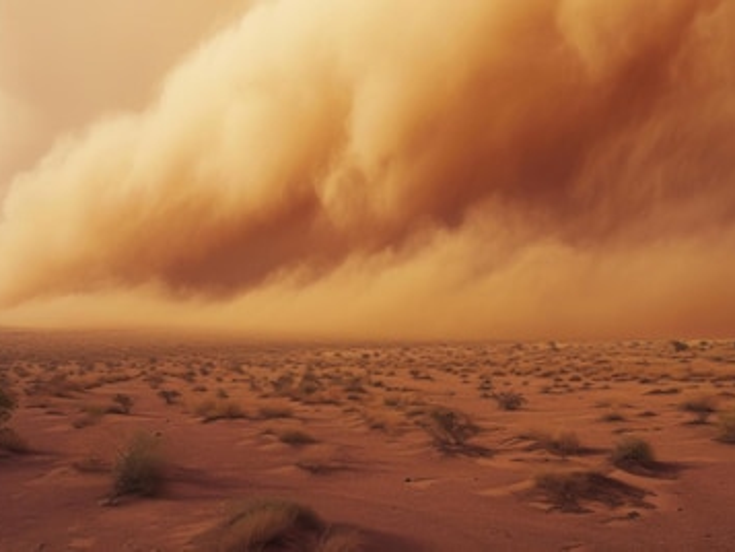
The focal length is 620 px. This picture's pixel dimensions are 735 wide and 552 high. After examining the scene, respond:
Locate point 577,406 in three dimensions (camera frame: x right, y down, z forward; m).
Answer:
(5.31, 3.32, 15.80)

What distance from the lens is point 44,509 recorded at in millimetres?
7701

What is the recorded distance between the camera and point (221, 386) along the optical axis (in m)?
23.0

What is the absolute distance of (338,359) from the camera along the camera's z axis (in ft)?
125

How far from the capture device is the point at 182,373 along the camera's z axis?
2861cm

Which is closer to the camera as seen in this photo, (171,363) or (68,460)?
(68,460)

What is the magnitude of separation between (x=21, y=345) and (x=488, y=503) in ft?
191

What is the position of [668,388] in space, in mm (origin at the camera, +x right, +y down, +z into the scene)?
(8903, 3341, 18513)

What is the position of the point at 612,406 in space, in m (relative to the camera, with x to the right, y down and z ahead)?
(6.01, 3.22, 15.33)

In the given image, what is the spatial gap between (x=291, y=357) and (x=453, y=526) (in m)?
34.4

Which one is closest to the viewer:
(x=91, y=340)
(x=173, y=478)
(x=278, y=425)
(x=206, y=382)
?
(x=173, y=478)

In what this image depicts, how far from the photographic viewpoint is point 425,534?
22.1 ft

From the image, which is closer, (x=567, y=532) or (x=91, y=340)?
(x=567, y=532)

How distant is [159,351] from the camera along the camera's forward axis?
50.5 metres

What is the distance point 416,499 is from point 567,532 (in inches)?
80.5

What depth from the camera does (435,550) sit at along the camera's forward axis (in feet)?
20.6

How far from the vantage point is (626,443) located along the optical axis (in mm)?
9591

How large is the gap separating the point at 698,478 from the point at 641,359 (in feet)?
73.5

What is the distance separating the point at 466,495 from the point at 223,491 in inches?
130

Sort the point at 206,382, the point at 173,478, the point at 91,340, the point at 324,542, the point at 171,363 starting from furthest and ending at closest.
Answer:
1. the point at 91,340
2. the point at 171,363
3. the point at 206,382
4. the point at 173,478
5. the point at 324,542

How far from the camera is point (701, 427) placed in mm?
12236

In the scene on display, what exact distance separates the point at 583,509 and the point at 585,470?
50.8 inches
